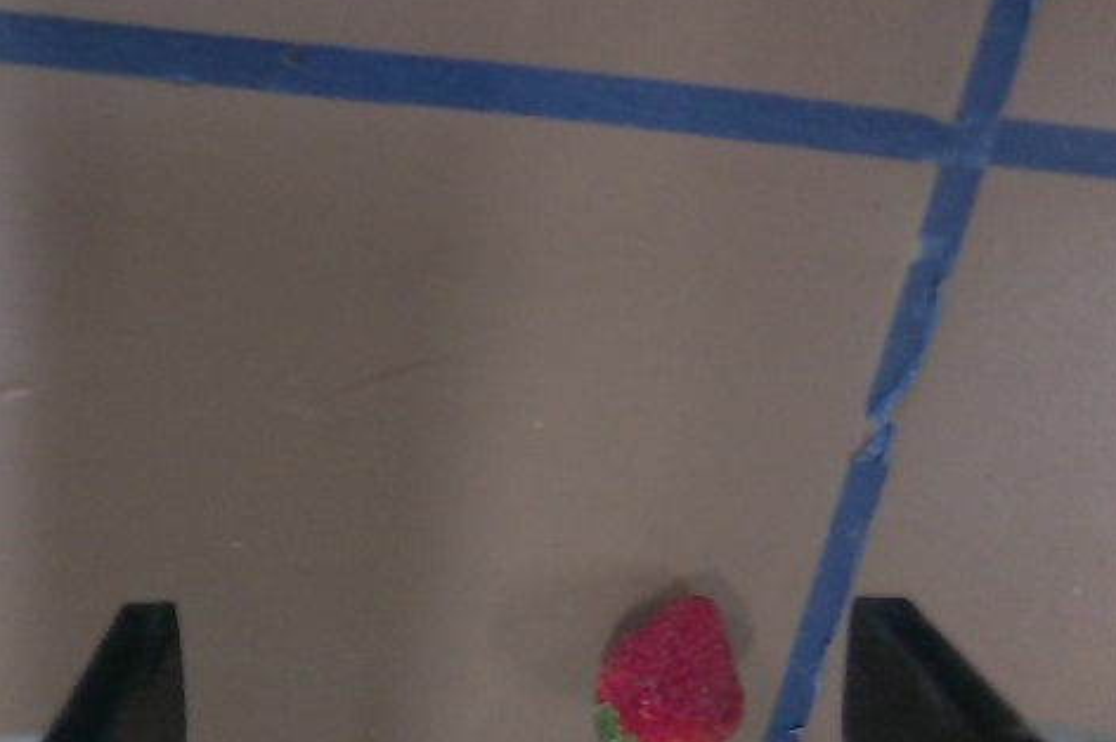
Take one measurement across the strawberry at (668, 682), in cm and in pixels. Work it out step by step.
True size ~ 3.1 cm
Endpoints: (597, 682), (741, 682)
Apparent size = 741 - 597 = 144 px
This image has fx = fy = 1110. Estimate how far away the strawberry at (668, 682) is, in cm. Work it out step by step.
Distance from the camera = focal length * true size / apparent size = 1110 * 3.1 / 144 = 23.9 cm
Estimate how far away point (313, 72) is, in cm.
21.0
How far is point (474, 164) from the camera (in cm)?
21.9
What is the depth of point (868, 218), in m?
0.23
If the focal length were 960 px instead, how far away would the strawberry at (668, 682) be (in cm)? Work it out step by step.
Distance from the camera = focal length * true size / apparent size = 960 * 3.1 / 144 = 20.7 cm
